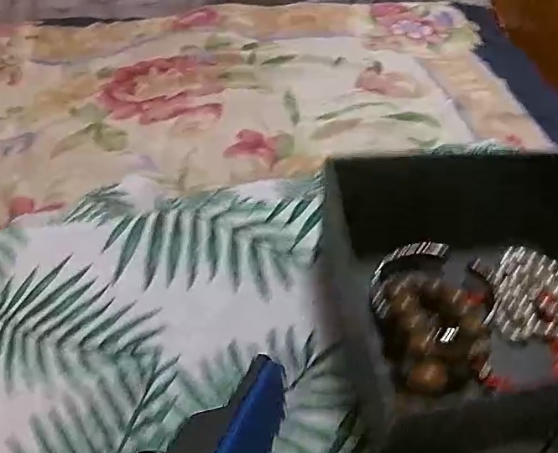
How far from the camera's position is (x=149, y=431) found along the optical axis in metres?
0.199

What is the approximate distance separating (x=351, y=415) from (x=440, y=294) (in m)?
0.063

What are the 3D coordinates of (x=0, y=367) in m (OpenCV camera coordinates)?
(-0.141, 0.065, 0.219)

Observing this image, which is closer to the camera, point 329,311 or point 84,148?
point 329,311

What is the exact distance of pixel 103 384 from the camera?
215mm

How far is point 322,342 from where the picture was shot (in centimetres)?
22.9

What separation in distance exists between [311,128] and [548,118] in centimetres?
49.3

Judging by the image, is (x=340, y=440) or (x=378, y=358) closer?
(x=378, y=358)

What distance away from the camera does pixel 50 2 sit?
1764 millimetres

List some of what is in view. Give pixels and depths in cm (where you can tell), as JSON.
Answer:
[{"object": "floral quilt", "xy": [198, 96], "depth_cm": 97.1}, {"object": "cloth", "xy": [97, 330], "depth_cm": 23.6}, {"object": "black open box", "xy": [349, 205]}, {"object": "brown bead bracelet", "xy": [433, 322]}, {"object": "silver bead bracelet", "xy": [534, 288]}]

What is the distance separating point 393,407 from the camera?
5.73 inches

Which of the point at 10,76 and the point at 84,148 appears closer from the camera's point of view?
the point at 84,148

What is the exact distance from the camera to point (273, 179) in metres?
0.762

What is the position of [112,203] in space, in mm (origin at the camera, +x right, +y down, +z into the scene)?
(-209, -28, 617)

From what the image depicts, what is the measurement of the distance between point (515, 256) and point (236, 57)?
948 millimetres

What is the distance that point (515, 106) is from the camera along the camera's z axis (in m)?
0.962

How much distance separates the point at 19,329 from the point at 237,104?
0.762 meters

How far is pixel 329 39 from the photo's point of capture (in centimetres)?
116.5
